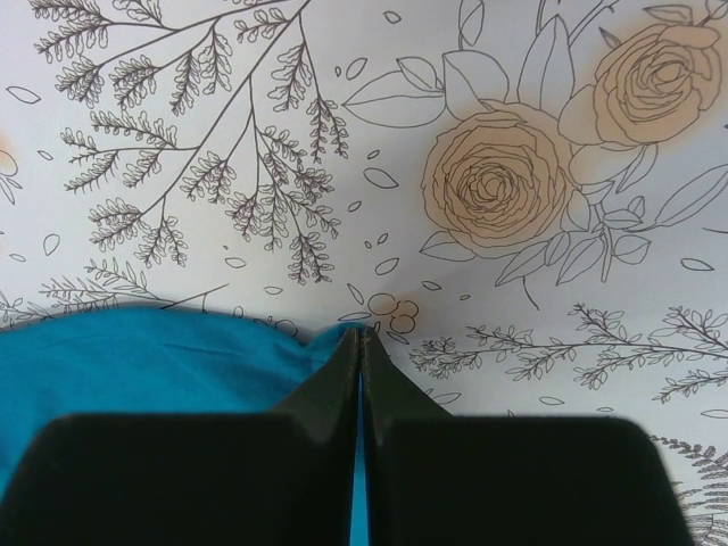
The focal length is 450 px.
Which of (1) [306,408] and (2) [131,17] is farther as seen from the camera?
(2) [131,17]

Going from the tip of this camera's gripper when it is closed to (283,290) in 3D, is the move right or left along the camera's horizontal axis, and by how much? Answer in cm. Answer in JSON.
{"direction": "left", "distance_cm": 2.5}

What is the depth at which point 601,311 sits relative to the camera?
13.3cm

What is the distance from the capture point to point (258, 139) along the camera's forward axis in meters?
0.124

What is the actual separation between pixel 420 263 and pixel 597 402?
0.261 feet

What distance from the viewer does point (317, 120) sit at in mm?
118

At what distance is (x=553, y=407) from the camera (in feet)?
0.509

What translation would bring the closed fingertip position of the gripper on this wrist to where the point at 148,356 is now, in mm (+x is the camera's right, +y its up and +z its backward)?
(-81, -11, -21)

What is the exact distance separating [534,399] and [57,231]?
17.5 centimetres

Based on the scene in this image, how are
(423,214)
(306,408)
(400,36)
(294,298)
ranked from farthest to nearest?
(294,298) → (423,214) → (400,36) → (306,408)

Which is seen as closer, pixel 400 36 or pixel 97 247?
pixel 400 36

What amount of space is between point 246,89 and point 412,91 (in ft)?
0.144

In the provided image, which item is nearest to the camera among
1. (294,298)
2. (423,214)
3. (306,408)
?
(306,408)

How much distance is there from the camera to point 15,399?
19.3 centimetres

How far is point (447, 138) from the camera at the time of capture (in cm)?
11.5

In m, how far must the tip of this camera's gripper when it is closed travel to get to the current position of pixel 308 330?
0.019

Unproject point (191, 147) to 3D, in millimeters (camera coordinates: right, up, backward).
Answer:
(-50, 38, -128)

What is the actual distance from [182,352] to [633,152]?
0.157m

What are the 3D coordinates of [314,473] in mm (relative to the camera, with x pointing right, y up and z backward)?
(-5, -21, -47)

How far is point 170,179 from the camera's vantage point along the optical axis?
0.442 ft

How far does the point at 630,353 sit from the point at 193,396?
0.514 ft

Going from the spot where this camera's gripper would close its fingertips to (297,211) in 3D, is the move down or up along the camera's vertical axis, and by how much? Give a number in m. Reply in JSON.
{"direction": "up", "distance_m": 0.039}

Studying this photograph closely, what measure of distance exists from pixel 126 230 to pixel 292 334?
0.065 m

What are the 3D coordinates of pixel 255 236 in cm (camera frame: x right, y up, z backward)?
(-3.4, 1.3, -14.0)

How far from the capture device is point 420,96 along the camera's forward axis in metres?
0.111

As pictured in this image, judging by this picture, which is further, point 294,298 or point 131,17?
point 294,298

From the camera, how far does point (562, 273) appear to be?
12.9 cm
